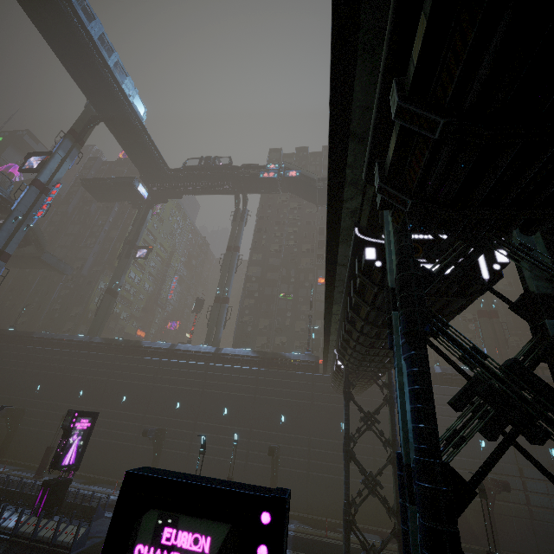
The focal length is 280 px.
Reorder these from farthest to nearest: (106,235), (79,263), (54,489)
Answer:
(106,235), (79,263), (54,489)

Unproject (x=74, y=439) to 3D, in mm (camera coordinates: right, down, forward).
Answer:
(-13088, 10464, 17859)

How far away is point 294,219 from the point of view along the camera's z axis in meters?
53.1

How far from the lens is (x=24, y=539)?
46.9 feet

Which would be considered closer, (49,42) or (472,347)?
(472,347)

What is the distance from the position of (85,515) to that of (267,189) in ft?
141

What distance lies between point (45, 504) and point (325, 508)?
20970mm

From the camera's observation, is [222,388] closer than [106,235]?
Yes

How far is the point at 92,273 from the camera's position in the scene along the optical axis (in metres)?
55.5

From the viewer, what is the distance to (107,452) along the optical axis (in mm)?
29219

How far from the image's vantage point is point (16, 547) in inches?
552

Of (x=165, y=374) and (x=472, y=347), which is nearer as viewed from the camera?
(x=472, y=347)

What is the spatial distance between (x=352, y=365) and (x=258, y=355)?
18.2m

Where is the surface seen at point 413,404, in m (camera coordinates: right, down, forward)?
(1.98, 1.85, 4.02)

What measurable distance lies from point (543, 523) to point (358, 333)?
91.5 feet

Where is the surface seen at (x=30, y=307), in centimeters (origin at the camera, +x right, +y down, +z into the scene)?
(-4595, 573, 5169)

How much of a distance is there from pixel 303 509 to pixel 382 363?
19894mm

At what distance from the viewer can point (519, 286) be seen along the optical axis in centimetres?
4228

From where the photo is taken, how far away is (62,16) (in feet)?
93.9

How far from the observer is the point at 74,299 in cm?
5281

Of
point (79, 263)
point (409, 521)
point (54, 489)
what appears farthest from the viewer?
point (79, 263)

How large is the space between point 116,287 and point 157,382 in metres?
20.0

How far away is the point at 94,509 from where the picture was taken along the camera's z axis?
58.4 feet
